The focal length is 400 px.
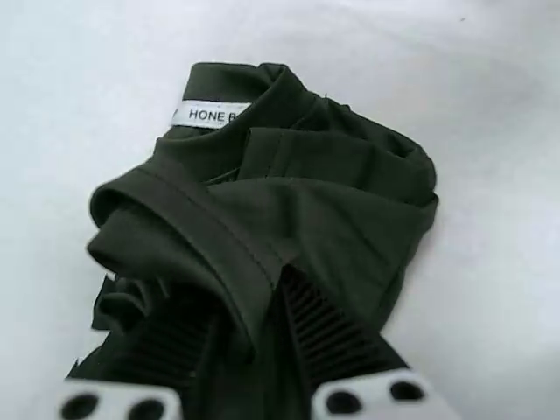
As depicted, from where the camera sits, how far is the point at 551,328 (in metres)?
0.159

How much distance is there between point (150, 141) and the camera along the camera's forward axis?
0.154m

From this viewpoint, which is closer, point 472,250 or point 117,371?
point 117,371

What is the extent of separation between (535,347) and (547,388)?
2.2cm

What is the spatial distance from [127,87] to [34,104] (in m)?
0.039

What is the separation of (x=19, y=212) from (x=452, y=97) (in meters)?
0.178

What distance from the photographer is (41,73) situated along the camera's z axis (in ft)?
0.498

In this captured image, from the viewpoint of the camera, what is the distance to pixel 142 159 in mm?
157

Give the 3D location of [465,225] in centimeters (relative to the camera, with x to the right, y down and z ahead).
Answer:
(7.4, 0.8, 15.2)

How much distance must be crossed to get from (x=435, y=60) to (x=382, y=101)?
0.022 meters

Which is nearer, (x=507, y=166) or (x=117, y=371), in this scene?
(x=117, y=371)

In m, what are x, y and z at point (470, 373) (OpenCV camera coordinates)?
(0.084, 0.071, 0.168)

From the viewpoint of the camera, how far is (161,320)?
96 mm

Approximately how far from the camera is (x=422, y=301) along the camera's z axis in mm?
162

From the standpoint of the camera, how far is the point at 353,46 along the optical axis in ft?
0.458

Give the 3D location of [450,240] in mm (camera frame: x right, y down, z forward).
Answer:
(69, 14, 154)

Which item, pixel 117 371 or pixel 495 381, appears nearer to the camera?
pixel 117 371

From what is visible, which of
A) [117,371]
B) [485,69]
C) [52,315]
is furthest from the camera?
[52,315]

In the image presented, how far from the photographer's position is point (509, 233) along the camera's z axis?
0.151m

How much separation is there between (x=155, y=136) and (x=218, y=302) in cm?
7.7

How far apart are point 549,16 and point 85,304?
8.35 inches

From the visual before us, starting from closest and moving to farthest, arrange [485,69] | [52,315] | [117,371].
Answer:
[117,371], [485,69], [52,315]

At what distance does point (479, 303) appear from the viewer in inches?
6.28
